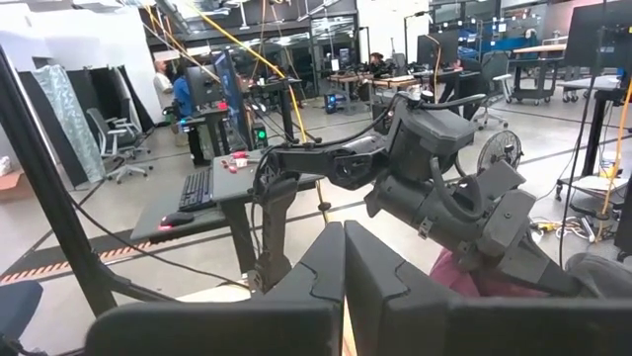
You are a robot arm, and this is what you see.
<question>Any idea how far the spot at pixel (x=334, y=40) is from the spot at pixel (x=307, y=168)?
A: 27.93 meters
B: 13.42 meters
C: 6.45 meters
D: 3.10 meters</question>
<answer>C: 6.45 meters</answer>
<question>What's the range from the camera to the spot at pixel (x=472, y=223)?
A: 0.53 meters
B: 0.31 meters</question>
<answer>B: 0.31 meters</answer>
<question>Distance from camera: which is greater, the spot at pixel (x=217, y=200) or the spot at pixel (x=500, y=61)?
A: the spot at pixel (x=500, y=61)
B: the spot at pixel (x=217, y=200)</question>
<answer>A: the spot at pixel (x=500, y=61)</answer>
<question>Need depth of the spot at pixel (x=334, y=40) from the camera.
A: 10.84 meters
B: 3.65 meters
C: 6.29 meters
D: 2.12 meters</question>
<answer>C: 6.29 meters</answer>
